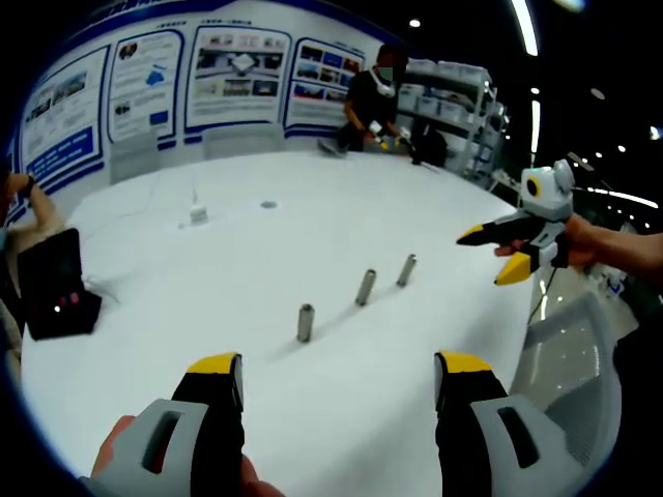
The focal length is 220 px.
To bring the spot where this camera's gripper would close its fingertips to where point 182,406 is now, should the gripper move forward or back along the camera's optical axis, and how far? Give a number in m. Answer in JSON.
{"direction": "back", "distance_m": 0.064}

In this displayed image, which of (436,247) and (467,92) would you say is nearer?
(436,247)

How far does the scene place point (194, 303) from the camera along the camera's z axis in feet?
0.80

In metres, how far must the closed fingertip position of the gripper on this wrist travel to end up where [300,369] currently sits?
0.12

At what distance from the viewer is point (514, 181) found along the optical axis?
13.099ft

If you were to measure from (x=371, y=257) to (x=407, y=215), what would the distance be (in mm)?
258

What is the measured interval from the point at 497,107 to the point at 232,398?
363.2 cm

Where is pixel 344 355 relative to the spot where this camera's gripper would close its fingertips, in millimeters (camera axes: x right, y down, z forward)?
(7, 57, 114)

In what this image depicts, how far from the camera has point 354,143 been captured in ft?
4.55

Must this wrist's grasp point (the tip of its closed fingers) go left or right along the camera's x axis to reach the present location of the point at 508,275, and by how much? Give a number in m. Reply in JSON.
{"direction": "right", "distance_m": 0.172}

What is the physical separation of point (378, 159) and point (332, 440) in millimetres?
1344

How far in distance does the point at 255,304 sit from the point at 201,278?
0.327 ft

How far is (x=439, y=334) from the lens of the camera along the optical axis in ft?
0.88

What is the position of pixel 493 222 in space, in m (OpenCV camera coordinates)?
(0.233, -0.046, 0.260)

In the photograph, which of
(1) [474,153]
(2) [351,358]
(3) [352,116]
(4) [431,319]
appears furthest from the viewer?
(1) [474,153]

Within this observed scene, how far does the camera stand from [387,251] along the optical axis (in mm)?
417

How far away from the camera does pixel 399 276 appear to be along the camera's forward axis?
0.34 meters

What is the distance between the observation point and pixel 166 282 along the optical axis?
25.6cm

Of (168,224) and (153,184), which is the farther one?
(153,184)

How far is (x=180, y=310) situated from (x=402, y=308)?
0.31m

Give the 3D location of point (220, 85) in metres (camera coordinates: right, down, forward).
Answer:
(-0.999, -1.460, 1.290)

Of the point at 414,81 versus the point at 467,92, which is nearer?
the point at 467,92

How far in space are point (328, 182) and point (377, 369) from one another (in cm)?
59.8

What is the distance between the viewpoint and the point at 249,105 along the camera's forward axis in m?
1.59

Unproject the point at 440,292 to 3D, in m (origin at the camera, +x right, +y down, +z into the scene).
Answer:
(0.181, 0.067, 0.342)

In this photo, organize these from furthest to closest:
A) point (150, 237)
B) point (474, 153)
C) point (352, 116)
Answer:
1. point (474, 153)
2. point (352, 116)
3. point (150, 237)

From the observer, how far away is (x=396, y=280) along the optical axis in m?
0.35
